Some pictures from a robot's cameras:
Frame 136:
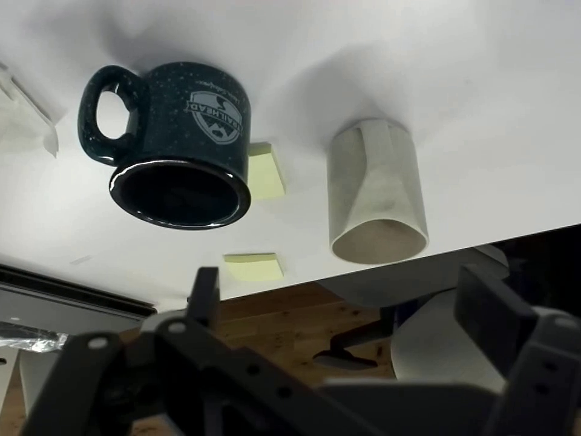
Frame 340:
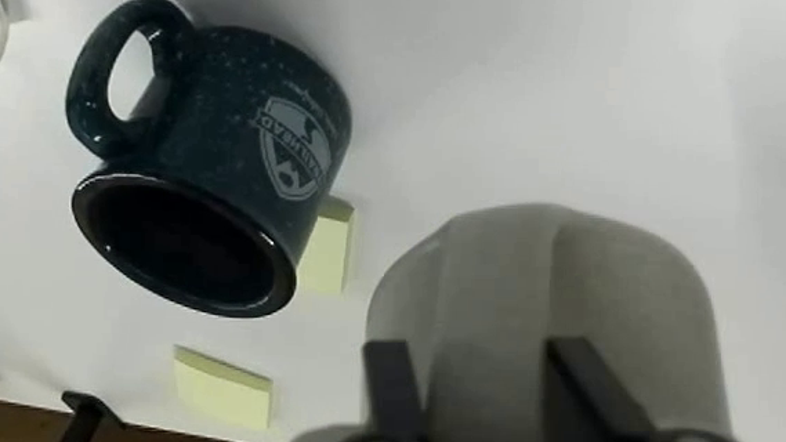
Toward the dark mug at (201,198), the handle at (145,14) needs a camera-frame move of 0.025 m to the right, 0.077 m down and 0.018 m back.
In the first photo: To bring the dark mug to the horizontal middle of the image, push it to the right.
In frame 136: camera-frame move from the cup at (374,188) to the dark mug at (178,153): 0.137 m to the left, 0.020 m up and 0.042 m back
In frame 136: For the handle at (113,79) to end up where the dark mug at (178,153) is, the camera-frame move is 0.051 m to the right, 0.056 m down and 0.028 m back.
